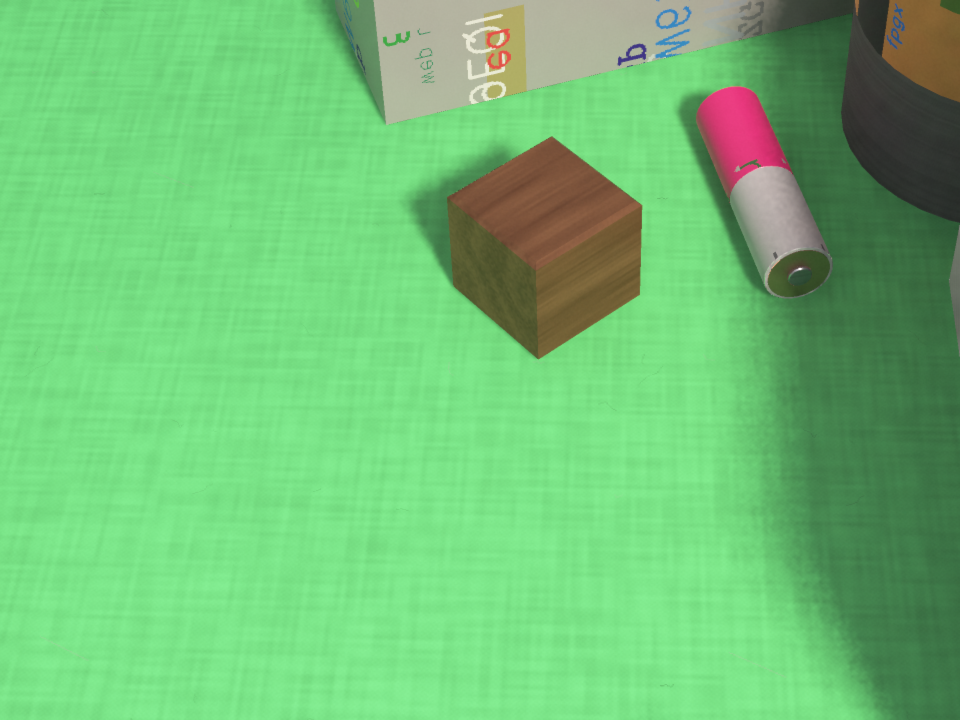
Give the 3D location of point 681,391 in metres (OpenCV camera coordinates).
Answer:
(0.050, 0.008, 0.492)

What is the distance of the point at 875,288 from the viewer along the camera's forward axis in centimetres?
51.3

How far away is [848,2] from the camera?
58.4cm

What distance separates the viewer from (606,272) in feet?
1.629

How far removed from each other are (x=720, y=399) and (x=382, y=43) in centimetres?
13.9

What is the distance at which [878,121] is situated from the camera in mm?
527

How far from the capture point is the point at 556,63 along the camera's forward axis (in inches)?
22.28

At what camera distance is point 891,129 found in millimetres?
523

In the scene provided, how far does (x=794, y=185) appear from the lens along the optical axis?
51.7cm

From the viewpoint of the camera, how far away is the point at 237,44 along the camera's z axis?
0.591 m

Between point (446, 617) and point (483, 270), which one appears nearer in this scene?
point (446, 617)

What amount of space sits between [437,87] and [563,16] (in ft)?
0.133

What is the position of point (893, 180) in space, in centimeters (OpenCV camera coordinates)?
(11.1, -4.8, 53.3)

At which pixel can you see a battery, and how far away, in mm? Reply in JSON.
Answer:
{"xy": [763, 193], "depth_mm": 513}

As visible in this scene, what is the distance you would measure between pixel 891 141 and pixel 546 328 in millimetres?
110

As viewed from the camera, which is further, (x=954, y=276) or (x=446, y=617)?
(x=954, y=276)

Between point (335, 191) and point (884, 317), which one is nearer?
point (884, 317)

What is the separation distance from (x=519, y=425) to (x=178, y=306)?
99mm
